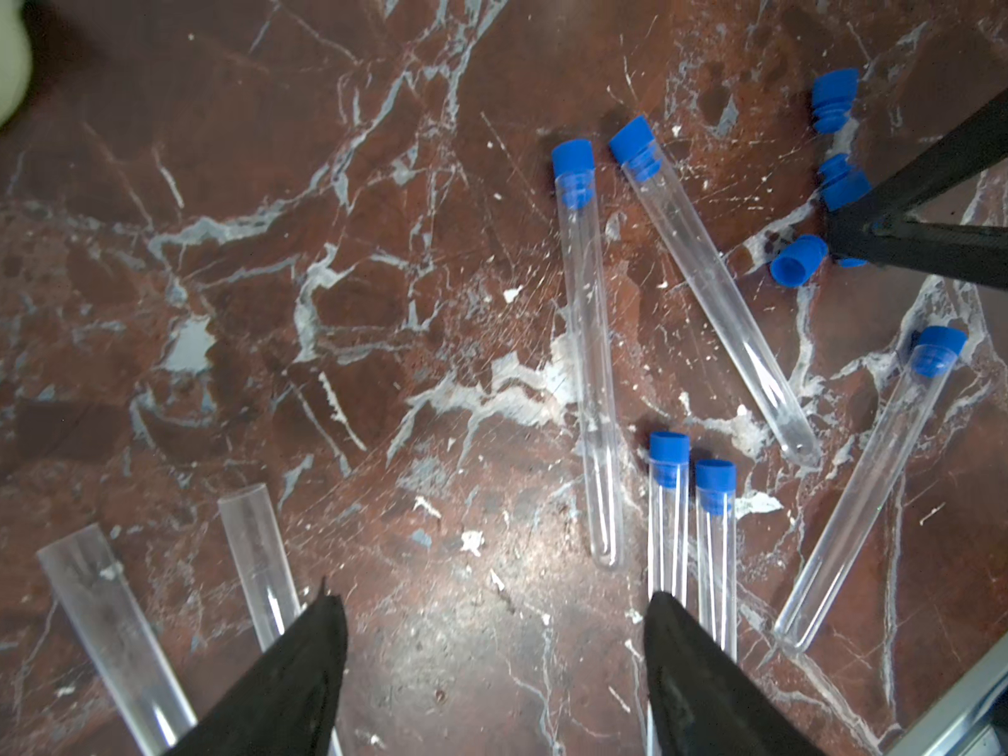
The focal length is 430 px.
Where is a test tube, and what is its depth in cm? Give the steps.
Position in the image: (648, 169)
Edge pixels: (624, 127), (816, 467)
Size in the image = sqrt((816 - 624)**2 + (467 - 127)**2) = 390 px
Physical size ~ 16.3 cm
Distance = focal length * physical size / size in the image = 430 * 16.3 / 390 = 18.0 cm
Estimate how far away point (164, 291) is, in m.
0.148
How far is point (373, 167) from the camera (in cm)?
15.9
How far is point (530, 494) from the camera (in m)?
0.176
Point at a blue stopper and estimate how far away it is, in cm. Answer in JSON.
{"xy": [799, 258], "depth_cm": 17.9}
